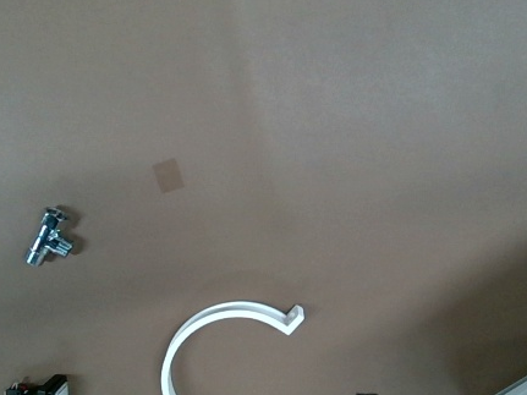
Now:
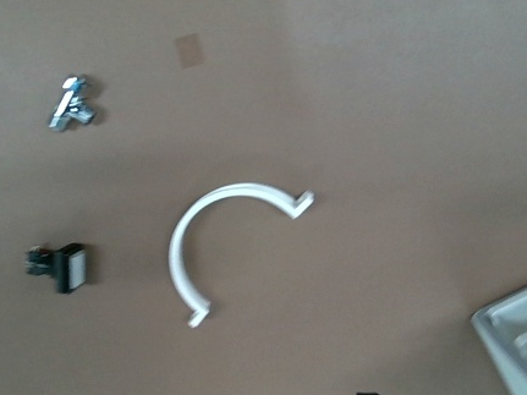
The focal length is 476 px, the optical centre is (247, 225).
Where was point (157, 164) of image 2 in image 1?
[141, 289]
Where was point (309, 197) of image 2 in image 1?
[301, 312]
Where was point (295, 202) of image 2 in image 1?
[286, 317]
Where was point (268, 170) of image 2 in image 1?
[256, 287]
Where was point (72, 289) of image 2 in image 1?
out of view
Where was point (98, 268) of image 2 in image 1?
out of view
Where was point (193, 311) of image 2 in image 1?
out of view
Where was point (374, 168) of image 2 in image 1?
[364, 276]
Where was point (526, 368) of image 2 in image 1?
out of view
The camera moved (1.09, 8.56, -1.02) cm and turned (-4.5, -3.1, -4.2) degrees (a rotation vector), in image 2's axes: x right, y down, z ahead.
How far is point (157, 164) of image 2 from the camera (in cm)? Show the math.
In image 1: (141, 289)
Lens distortion: small
With the camera's turn undone = (141, 289) rotated by (4.5, 3.1, 4.2) degrees = (165, 244)
Parallax in y = 244 - 164 = 80 px
Pixels from centre = 244 - 225 = 19 px
Depth = (focal length * move down - pixels from centre * move ahead) / parallax = (476 * 8.56 - 19 * (-1.02)) / 80 = (4074.56 - (-19.38)) / 80 = 4093.94 / 80 = 51.2 cm
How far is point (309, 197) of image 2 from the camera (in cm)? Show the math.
In image 1: (301, 312)
Lens distortion: small
With the camera's turn undone = (301, 312) rotated by (4.5, 3.1, 4.2) degrees = (321, 279)
Parallax in y = 279 - 197 = 82 px
Pixels from centre = 279 - 225 = 54 px
Depth = (focal length * move down - pixels from centre * move ahead) / parallax = (476 * 8.56 - 54 * (-1.02)) / 82 = (4074.56 - (-55.08)) / 82 = 4129.64 / 82 = 50.4 cm
